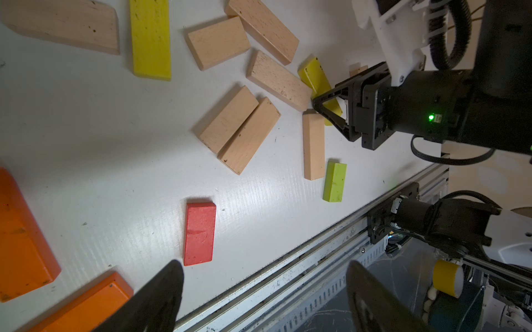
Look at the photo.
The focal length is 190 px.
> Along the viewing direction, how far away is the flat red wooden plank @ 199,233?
19.6 centimetres.
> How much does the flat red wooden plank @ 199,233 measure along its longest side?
6.3 centimetres.
